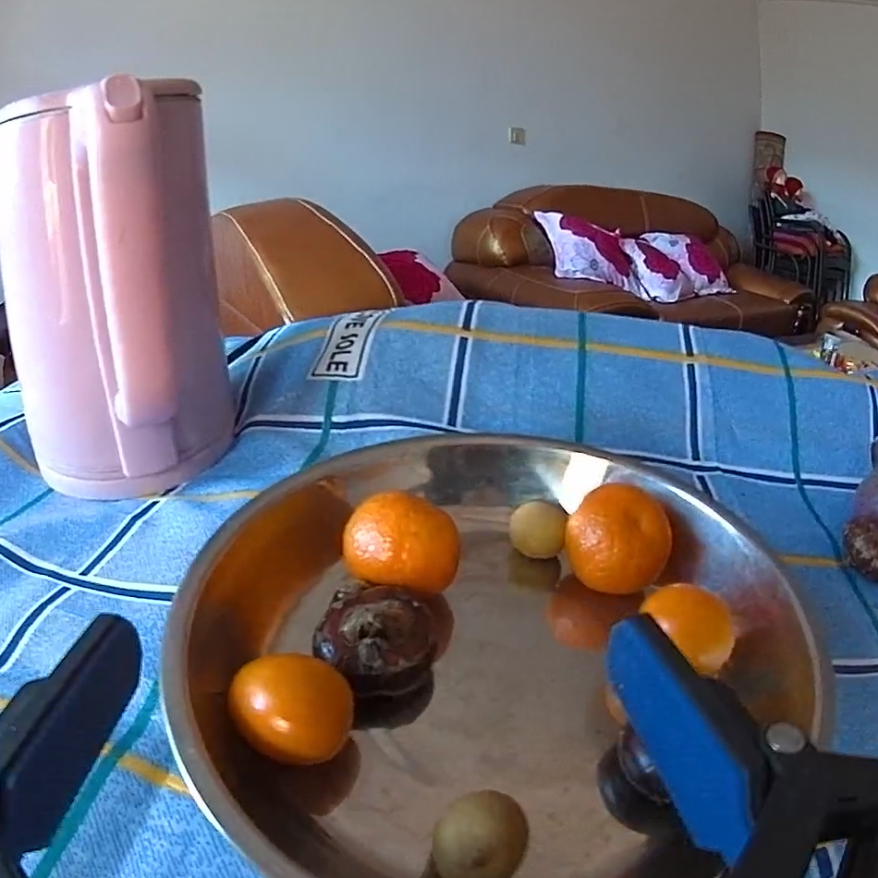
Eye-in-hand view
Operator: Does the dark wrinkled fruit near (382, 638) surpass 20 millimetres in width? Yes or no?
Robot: Yes.
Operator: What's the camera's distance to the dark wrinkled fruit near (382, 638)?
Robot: 182 millimetres.
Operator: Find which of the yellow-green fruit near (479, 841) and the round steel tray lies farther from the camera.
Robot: The round steel tray.
